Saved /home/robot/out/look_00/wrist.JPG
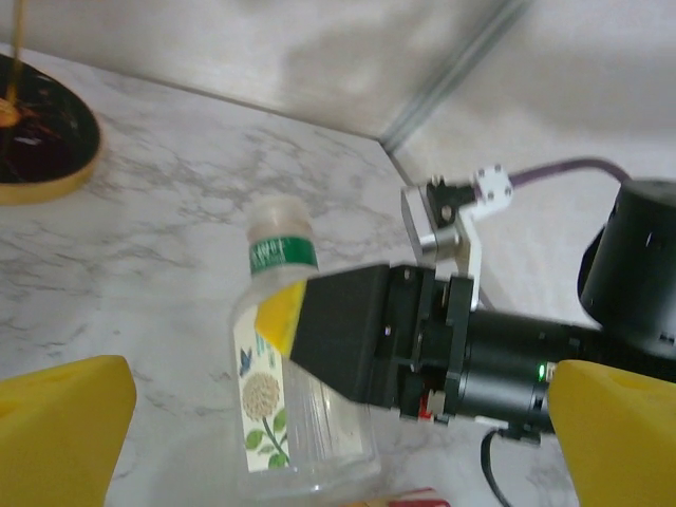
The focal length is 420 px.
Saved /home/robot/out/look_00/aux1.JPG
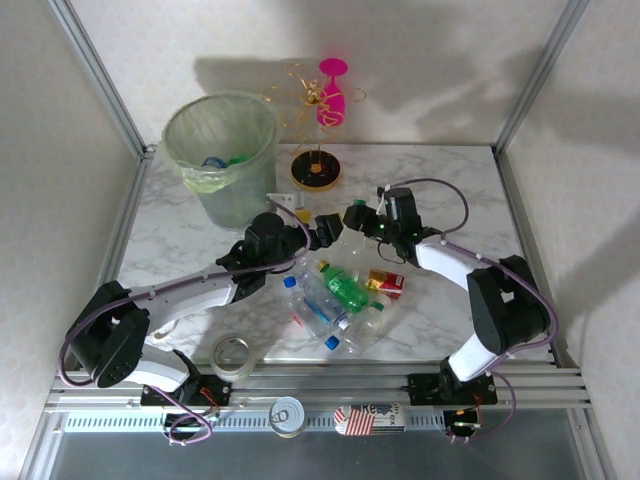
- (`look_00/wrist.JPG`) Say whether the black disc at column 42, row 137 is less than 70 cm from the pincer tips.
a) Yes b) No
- a
